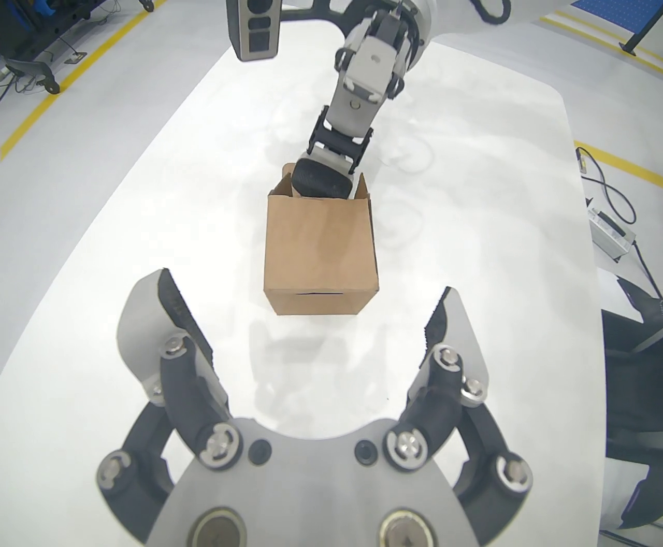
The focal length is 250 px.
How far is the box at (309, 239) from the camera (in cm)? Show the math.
True span ≈ 8.2 cm
Edges: (265, 239), (373, 239)
Apparent span = 373 - 265 = 108 px
Depth = focal length · true span / apparent span = 250 · 8.2 / 108 = 19.0 cm
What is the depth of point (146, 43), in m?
1.428
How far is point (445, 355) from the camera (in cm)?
8.1
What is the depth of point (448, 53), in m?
0.429
